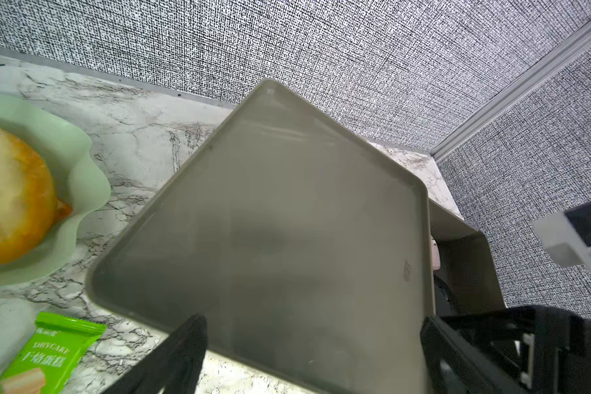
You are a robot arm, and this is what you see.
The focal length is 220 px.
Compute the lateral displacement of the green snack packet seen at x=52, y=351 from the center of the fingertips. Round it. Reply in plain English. For the green snack packet seen at x=52, y=351: 23 centimeters left.
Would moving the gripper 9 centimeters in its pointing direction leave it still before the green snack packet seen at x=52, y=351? no
